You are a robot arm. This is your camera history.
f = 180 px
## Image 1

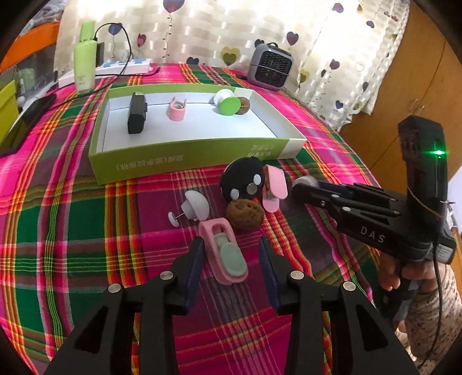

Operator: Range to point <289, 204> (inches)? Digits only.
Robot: 7.1
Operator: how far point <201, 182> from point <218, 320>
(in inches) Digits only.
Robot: 4.6
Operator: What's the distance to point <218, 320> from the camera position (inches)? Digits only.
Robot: 3.8
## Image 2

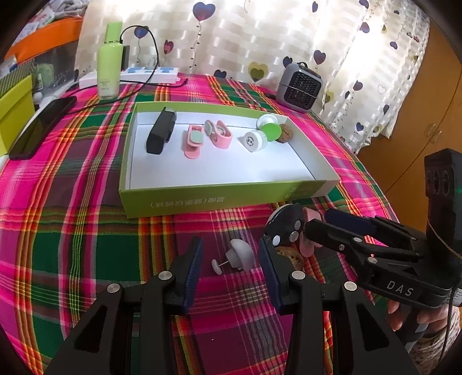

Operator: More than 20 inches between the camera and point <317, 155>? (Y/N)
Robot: N
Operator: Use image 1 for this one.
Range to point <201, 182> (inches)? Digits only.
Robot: 6.4
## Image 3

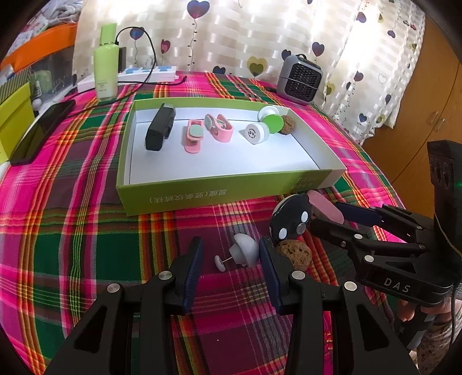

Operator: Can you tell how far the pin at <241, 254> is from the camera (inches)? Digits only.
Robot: 4.3
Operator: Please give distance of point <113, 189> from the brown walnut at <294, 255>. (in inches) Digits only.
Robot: 6.3
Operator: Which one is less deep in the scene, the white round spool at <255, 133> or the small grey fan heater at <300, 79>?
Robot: white round spool
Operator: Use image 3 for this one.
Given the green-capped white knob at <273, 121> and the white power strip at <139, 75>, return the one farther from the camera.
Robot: white power strip
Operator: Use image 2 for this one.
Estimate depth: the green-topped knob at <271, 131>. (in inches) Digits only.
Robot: 9.6
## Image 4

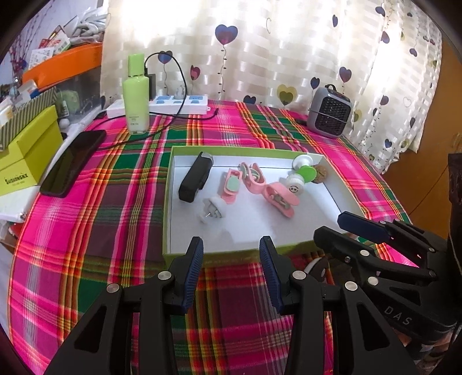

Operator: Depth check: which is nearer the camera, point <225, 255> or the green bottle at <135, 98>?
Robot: point <225, 255>
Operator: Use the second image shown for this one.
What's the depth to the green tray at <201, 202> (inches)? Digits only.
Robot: 5.5
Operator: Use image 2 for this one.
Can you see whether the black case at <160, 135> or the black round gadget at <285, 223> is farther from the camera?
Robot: black case
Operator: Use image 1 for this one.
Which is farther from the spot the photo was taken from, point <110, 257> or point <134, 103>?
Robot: point <134, 103>
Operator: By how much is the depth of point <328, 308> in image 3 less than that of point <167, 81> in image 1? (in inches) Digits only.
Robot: 9.2
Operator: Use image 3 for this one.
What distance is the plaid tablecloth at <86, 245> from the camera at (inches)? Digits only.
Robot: 3.9
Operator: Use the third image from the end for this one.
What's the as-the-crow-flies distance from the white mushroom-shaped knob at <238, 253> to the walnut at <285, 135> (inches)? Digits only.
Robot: 8.2
